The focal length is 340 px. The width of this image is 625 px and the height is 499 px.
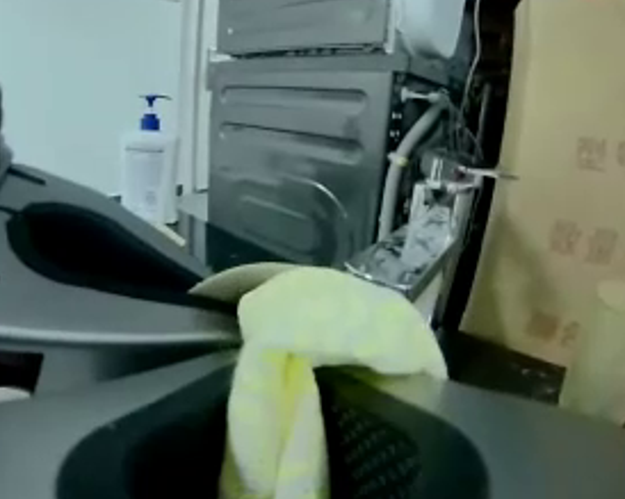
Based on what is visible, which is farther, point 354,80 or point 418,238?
point 354,80

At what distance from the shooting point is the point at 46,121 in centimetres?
153.1

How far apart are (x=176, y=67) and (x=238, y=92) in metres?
1.709

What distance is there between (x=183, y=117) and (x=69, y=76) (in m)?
0.833

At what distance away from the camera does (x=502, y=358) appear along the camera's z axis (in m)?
0.298

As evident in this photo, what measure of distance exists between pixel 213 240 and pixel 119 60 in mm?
1962

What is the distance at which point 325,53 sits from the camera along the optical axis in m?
0.586

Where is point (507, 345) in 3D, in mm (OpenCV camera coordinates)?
(194, 101, 329)

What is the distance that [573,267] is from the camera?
27.0 centimetres

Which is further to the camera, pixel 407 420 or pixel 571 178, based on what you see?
pixel 571 178

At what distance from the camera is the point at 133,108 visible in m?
1.901

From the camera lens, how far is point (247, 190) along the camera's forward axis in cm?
81.5

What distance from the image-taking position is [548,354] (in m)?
0.307

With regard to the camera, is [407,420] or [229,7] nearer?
[407,420]

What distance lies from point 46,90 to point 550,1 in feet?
7.242

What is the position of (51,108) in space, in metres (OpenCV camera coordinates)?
(-1.486, -0.750, 1.517)

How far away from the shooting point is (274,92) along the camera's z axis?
2.213 ft

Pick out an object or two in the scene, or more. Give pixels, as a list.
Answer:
- yellow cloth (286, 388)
